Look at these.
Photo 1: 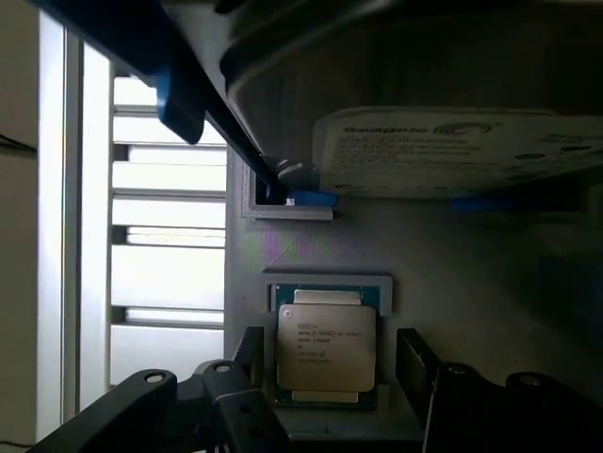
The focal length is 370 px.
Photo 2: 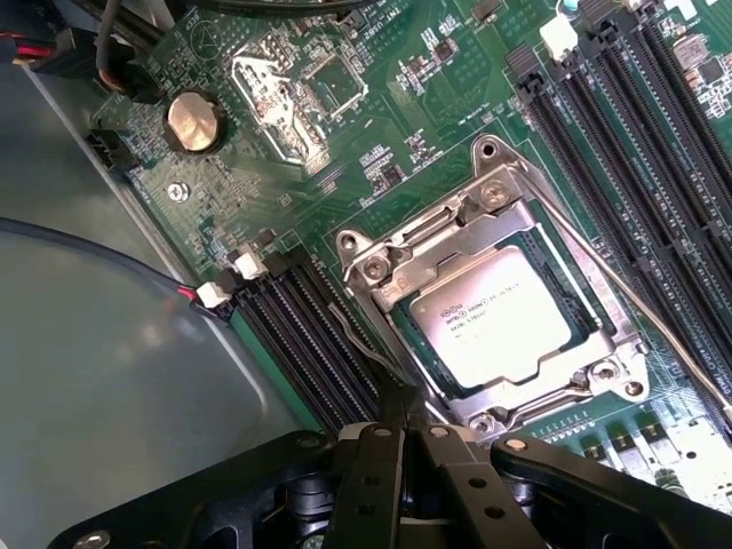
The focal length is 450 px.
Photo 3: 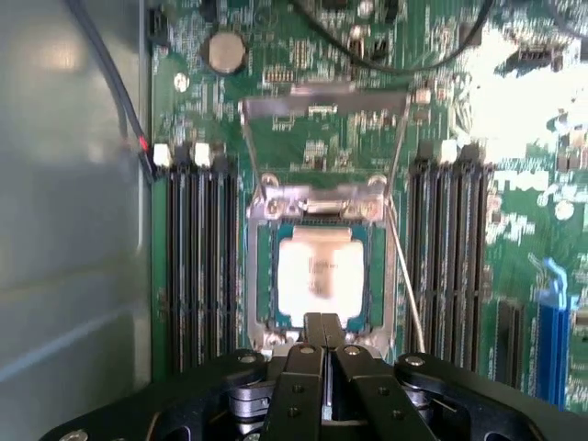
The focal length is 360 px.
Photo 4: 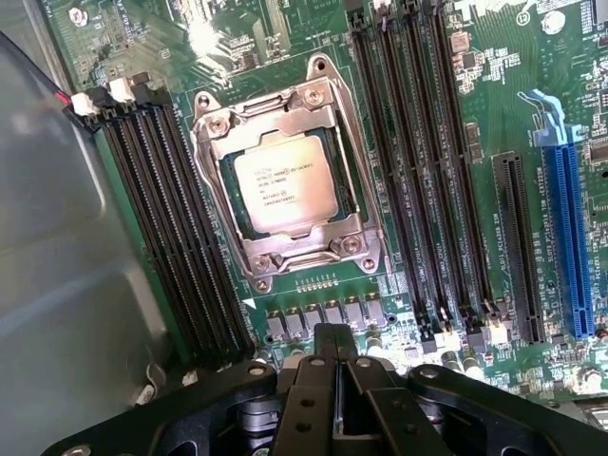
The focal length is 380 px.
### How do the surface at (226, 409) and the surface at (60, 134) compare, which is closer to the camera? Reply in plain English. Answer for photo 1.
Depth-wise, of the surface at (226, 409) and the surface at (60, 134), the nearer is the surface at (226, 409).

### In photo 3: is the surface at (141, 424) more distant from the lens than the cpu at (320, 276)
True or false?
false

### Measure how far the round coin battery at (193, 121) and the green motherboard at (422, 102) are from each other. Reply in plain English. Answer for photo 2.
The direct distance between the round coin battery at (193, 121) and the green motherboard at (422, 102) works out to 3.2 inches.

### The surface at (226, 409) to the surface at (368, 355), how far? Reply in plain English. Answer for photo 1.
Measured in 3D, the distance from the surface at (226, 409) to the surface at (368, 355) is 3.4 inches.

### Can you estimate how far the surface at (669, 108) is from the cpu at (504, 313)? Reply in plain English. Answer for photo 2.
Taking depth into account, the cpu at (504, 313) and the surface at (669, 108) are 3.0 inches apart.

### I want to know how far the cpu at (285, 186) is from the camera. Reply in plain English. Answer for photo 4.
The distance between the lens and the cpu at (285, 186) is 6.8 inches.

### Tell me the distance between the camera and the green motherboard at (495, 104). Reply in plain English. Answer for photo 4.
Looking through the camera, the green motherboard at (495, 104) is about 6.3 inches away.

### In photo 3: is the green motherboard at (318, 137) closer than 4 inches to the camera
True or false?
false

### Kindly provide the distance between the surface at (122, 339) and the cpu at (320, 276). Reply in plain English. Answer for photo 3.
From the surface at (122, 339) to the cpu at (320, 276) it is 4.1 inches.

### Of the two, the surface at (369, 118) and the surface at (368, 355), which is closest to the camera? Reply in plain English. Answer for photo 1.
Of the surface at (369, 118) and the surface at (368, 355), nearest the camera position is the surface at (369, 118).

